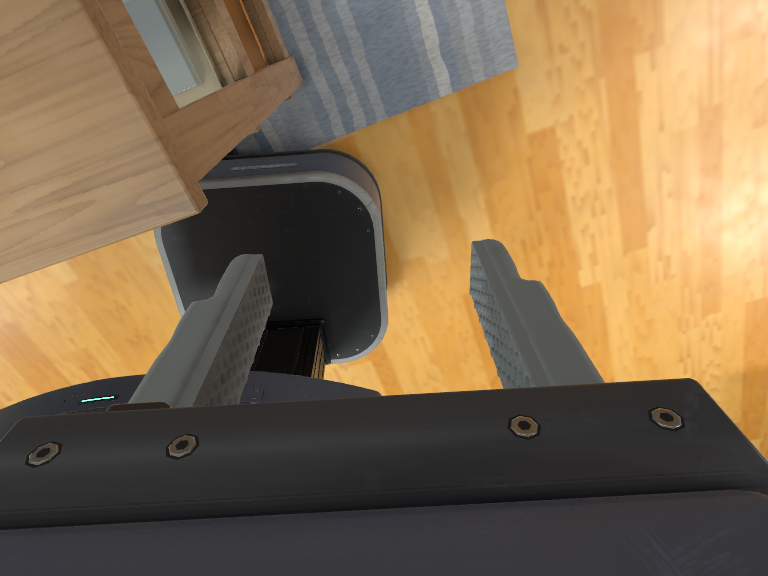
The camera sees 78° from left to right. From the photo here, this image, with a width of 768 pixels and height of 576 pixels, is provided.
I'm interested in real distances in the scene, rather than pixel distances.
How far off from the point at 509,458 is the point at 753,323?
5.759ft

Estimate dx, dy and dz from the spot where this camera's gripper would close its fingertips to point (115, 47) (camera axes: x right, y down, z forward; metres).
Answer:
(-0.200, -0.178, 0.200)

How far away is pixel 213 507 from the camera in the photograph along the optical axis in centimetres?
6.1

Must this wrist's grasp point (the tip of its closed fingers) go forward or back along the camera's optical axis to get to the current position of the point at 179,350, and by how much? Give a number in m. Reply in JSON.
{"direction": "back", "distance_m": 0.051}

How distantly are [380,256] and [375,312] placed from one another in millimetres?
143

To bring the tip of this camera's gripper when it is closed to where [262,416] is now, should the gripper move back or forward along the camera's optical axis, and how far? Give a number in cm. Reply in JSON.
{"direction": "back", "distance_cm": 8.9}

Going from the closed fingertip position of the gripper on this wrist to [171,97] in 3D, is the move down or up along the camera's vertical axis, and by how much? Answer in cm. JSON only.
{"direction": "up", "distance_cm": 16.9}

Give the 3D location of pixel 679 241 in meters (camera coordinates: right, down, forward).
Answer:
(0.803, -0.126, 1.297)

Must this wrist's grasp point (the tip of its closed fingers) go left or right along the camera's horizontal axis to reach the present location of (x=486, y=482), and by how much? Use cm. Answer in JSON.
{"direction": "right", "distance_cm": 1.8}

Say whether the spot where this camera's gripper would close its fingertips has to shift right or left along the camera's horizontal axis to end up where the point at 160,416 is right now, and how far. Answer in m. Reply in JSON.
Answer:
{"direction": "left", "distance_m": 0.031}

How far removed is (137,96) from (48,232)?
154mm

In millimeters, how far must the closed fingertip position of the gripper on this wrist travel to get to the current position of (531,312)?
63

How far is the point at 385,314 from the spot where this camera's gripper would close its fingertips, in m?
0.941

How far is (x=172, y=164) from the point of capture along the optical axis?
0.397 m

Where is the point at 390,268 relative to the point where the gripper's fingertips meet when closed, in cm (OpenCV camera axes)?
(2.3, -4.9, 116.1)

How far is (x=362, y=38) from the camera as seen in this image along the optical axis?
1.039 metres

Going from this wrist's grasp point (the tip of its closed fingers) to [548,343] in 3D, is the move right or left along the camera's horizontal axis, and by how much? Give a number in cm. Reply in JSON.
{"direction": "right", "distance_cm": 4.2}

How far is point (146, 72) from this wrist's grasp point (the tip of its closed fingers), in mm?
360

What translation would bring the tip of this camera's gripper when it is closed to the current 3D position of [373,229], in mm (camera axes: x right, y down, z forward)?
(-17, -117, 831)

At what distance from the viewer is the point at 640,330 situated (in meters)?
1.442
